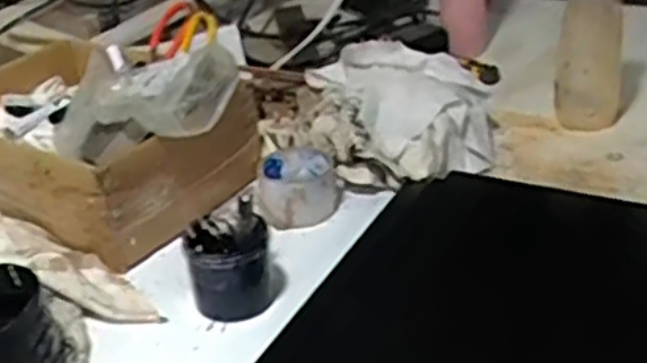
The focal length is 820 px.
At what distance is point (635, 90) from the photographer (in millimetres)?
1236

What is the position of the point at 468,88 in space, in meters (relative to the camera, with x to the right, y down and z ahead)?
(0.181, -0.115, 1.037)

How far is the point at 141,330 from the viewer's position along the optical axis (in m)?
0.76

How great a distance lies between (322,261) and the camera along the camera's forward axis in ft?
2.88

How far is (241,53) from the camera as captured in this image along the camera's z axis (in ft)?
4.14

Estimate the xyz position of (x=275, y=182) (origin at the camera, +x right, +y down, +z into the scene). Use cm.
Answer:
(-5.3, 0.1, 90.0)

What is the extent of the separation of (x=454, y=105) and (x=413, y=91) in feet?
0.17

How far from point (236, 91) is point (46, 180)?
24.4cm

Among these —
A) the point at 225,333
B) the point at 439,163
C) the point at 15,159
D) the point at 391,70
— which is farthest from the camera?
the point at 391,70

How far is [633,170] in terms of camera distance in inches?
40.65

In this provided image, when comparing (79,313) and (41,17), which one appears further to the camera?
(41,17)

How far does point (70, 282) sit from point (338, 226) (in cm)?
30.8

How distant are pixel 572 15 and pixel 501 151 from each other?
0.727 feet

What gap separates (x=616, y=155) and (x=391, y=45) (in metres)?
0.31

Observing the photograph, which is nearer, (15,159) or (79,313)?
(79,313)

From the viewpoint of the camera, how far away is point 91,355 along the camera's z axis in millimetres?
749

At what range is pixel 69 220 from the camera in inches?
33.86

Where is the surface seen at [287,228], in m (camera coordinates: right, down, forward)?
(-0.041, 0.053, 0.924)

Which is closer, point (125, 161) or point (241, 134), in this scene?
point (125, 161)

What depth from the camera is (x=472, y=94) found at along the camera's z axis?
1.03m

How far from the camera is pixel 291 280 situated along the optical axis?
0.83m

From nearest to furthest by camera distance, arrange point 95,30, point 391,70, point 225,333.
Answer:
point 225,333
point 391,70
point 95,30

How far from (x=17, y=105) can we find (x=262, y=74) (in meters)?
0.36
